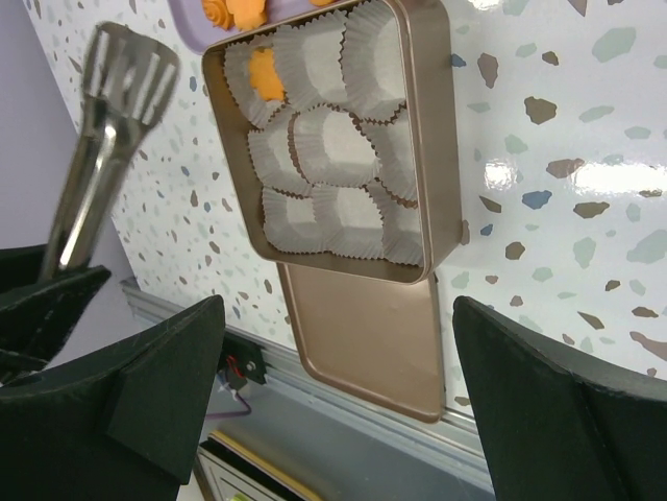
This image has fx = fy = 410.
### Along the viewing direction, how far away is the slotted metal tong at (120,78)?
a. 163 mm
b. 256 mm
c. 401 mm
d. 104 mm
b. 256 mm

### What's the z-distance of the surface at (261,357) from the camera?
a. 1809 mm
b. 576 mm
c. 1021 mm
b. 576 mm

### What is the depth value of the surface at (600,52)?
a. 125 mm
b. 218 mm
b. 218 mm

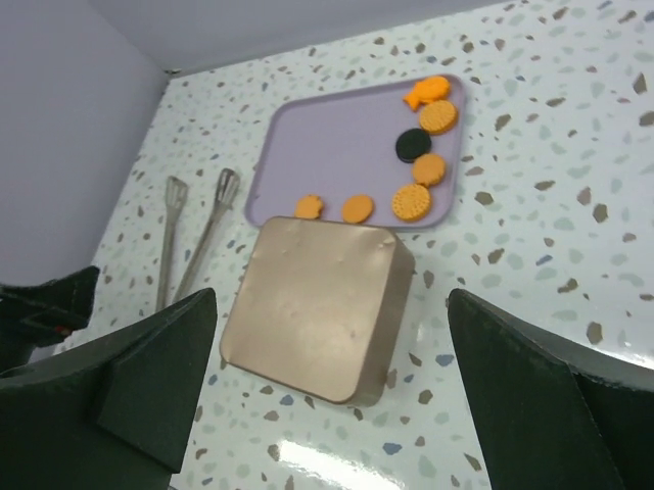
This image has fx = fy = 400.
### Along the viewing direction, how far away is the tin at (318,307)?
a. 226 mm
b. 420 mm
b. 420 mm

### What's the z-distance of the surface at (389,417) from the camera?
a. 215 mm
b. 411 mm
b. 411 mm

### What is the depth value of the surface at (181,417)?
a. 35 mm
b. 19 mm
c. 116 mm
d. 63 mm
c. 116 mm

